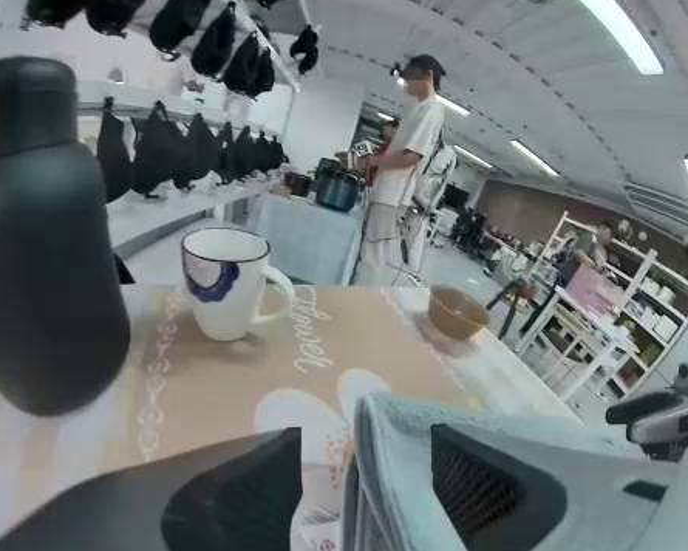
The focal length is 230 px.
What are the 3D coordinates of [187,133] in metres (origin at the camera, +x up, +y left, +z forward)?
(0.507, 0.547, 0.703)

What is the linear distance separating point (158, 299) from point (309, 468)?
0.247 m

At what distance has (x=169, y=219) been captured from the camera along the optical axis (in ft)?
2.579

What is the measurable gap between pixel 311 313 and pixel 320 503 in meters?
0.216

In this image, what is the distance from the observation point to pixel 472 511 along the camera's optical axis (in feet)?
0.146

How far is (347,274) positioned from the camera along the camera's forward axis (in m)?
1.567

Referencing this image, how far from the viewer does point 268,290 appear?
0.321 m

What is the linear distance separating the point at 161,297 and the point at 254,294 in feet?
0.464

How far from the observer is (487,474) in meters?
0.043

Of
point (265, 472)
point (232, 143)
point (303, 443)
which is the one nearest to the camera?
point (265, 472)

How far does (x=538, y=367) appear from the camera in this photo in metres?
1.728

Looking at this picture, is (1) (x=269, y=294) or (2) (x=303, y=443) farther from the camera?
(1) (x=269, y=294)

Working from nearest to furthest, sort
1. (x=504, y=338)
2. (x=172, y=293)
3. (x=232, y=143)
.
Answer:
(x=172, y=293) < (x=232, y=143) < (x=504, y=338)

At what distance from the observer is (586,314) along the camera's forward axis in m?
1.256

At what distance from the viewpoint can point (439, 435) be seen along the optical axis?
7.0 centimetres

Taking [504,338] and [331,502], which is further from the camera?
[504,338]

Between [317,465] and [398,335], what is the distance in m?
0.206

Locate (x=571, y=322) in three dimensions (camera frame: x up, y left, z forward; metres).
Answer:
(-0.329, -1.891, 1.398)

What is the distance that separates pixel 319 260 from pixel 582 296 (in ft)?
7.026

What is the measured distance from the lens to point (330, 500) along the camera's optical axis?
0.113 meters

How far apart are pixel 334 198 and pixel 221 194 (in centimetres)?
68.1

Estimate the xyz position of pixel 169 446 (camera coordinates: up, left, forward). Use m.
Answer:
(-0.112, 0.126, 0.117)

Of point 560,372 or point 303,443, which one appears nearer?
point 303,443
